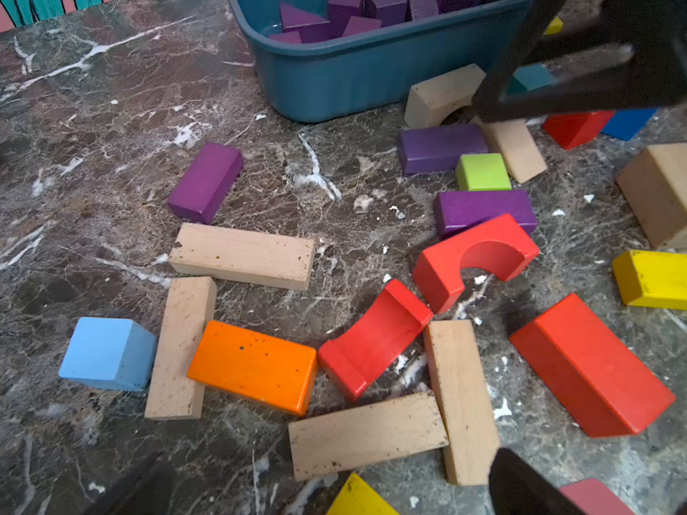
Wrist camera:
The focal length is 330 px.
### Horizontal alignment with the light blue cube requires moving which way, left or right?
left

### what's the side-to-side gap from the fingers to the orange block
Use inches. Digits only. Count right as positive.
-1.4

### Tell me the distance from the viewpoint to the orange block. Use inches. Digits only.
6.3

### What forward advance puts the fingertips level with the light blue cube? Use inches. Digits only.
2.7

